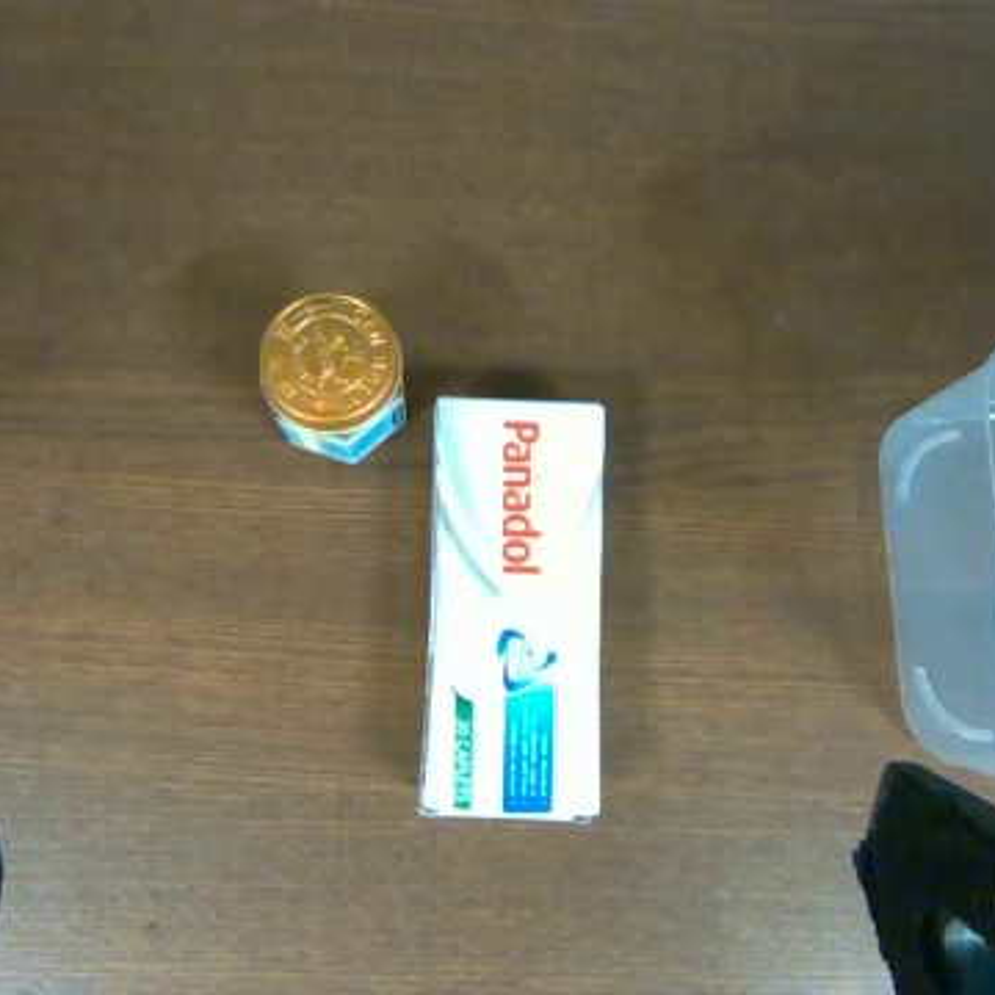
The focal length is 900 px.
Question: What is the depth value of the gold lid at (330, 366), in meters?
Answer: The depth is 0.249 m.

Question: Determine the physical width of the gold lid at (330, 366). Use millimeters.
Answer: About 38 mm, judging by the image.

